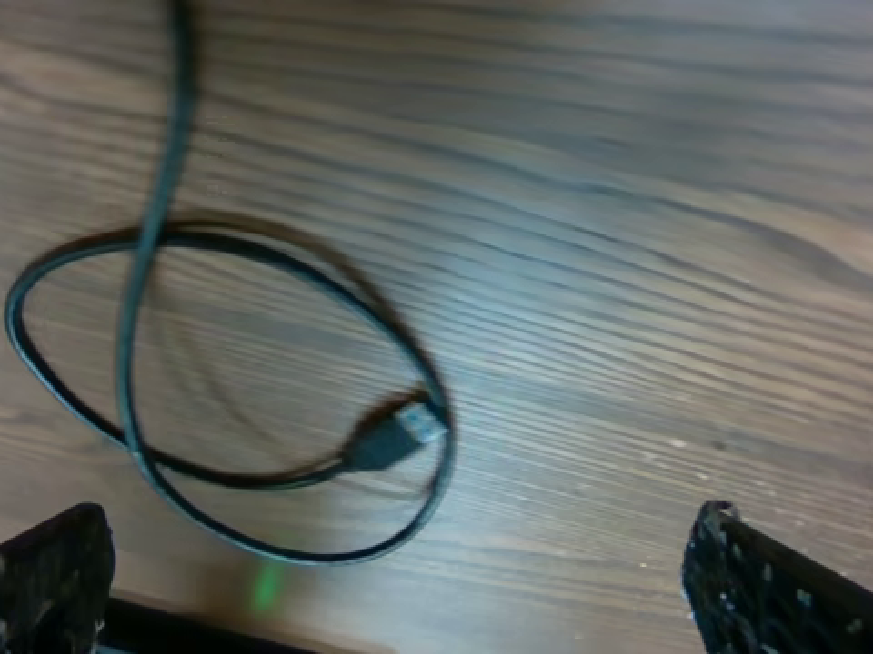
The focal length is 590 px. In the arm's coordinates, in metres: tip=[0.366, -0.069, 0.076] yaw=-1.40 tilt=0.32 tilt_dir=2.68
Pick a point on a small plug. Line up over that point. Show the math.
Small plug: pixel (393, 435)
Where the gripper would land: (458, 260)
Error right in the image ≈ -0.018 m
Error up in the image ≈ -0.076 m
Image right, in the arm's axes = (cos(yaw), sin(yaw)) = (cos(-1.40), sin(-1.40)) = (0.170, -0.985)
Image up, in the arm's axes = (-sin(yaw), cos(yaw)) = (0.985, 0.170)
Move = error right × image right + error up × image up = -0.018 × (0.170, -0.985) + (-0.076) × (0.985, 0.170) = (-0.078, 0.005) m
Goal = tip + move = (0.366, -0.069) + (-0.078, 0.005) = (0.288, -0.064) m
Length of the move = √((-0.078)² + 0.005²) = 0.078 m
Lined up to begin with (within 0.02 m)? 0.078 ≥ 0.02, so no
